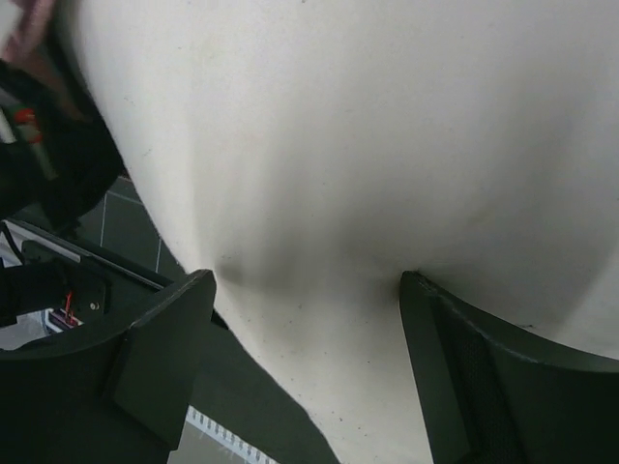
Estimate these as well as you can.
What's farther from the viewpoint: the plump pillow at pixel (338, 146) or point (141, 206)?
point (141, 206)
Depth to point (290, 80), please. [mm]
127 mm
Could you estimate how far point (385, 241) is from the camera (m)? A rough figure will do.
0.14 m
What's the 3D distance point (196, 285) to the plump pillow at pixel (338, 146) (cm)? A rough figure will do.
7 cm
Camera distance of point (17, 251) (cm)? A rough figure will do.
54 cm
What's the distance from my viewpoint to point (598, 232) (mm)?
110 mm
